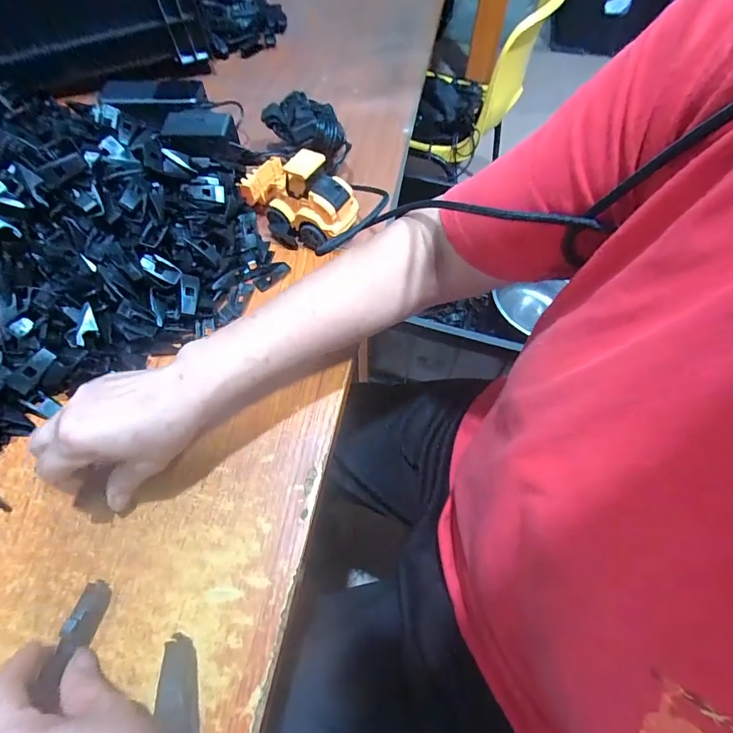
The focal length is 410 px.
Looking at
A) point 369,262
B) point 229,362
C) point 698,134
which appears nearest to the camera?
point 698,134

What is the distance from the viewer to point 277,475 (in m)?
0.355

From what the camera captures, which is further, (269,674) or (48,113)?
(48,113)

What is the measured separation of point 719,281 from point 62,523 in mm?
455

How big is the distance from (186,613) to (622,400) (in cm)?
32.5

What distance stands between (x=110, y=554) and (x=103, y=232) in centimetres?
29.2

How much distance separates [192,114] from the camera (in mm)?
493

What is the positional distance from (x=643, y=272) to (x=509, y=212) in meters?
0.078

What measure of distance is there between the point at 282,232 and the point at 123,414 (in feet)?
0.902

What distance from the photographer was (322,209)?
1.426 feet

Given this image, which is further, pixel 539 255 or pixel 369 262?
pixel 369 262

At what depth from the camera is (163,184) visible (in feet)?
1.417

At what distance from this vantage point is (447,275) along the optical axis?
1.100 feet

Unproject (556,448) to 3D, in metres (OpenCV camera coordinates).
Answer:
(0.109, 0.047, 0.238)

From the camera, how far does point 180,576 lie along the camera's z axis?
1.044 ft

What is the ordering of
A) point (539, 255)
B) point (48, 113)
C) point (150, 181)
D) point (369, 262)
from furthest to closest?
point (48, 113) > point (150, 181) > point (369, 262) > point (539, 255)

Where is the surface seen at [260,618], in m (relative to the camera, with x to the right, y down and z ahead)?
(-0.078, 0.184, 0.304)

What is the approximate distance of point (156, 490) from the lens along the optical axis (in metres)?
0.352

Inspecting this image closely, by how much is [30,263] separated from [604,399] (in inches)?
19.00

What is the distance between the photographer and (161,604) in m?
0.310

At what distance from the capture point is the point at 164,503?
0.345 metres

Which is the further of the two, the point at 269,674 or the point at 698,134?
the point at 269,674

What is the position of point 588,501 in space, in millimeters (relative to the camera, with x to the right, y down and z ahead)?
(117, 71, 219)
